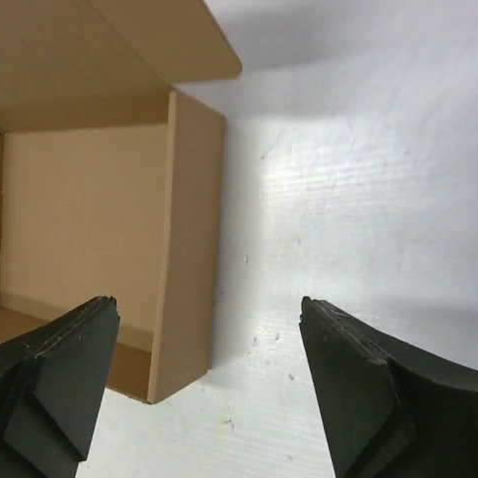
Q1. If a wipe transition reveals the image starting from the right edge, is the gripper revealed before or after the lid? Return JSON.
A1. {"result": "before"}

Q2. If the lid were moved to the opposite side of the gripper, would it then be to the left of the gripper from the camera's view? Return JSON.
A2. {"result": "no"}

